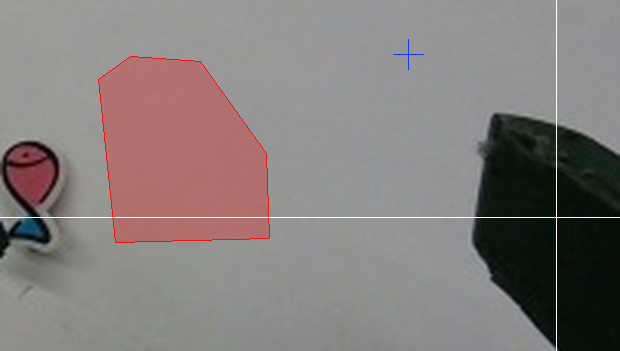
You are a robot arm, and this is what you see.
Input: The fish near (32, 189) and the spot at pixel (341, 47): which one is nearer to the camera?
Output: the fish near (32, 189)
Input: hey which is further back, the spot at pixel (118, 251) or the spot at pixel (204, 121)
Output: the spot at pixel (204, 121)
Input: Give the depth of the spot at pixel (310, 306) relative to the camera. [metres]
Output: approximately 0.198 m
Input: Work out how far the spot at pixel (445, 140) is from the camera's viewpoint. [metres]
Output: approximately 0.242 m
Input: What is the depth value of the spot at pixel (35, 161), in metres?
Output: approximately 0.217 m
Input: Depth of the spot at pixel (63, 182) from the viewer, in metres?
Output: approximately 0.212 m
